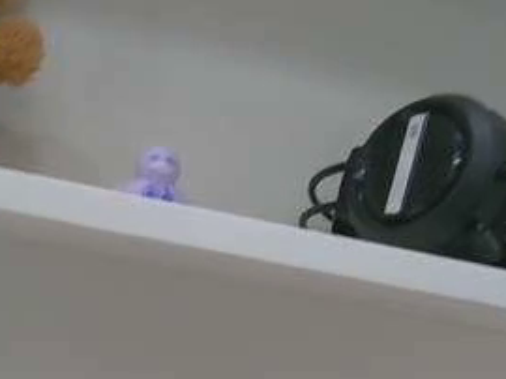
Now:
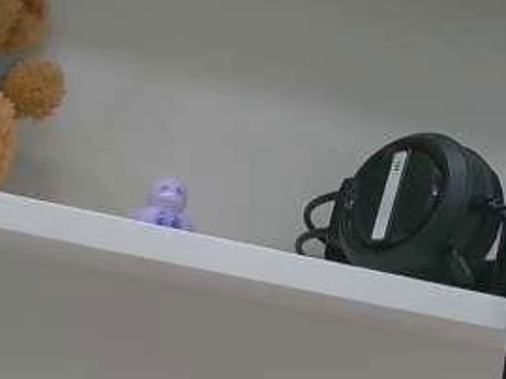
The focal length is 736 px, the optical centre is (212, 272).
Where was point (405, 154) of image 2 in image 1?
[423, 117]
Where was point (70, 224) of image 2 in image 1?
[44, 196]
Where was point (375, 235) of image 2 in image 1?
[389, 208]
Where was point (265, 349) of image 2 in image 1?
[266, 335]
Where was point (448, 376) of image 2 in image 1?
[464, 362]
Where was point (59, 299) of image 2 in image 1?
[43, 283]
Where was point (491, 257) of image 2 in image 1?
out of view
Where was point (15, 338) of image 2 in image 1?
out of view
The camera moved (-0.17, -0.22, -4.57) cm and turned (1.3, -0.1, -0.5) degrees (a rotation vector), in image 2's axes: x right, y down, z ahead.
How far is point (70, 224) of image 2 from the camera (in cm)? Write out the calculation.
Match in image 1: (44, 196)
Lens distortion: small
Without the rotation = (44, 196) rotated by (-1.3, 0.1, 0.5) degrees = (46, 211)
Shift in x = 46 - 70 = -24 px
Pixels from centre = 46 - 212 = -166 px
Depth = (focal length * move right - pixels from centre * move ahead) / shift = (736 * (-0.17) - (-166) * (-4.57)) / (-24) = (-125.12 - 758.62) / (-24) = -883.74 / (-24) = 36.8 cm
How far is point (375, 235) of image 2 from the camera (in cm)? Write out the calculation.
Match in image 1: (389, 208)
Lens distortion: small
Without the rotation = (389, 208) rotated by (-1.3, 0.1, 0.5) degrees = (391, 226)
Shift in x = 391 - 375 = 16 px
Pixels from centre = 391 - 212 = 179 px
Depth = (focal length * move right - pixels from centre * move ahead) / shift = (736 * (-0.17) - 179 * (-4.57)) / 16 = (-125.12 - (-818.03)) / 16 = 692.91 / 16 = 43.3 cm
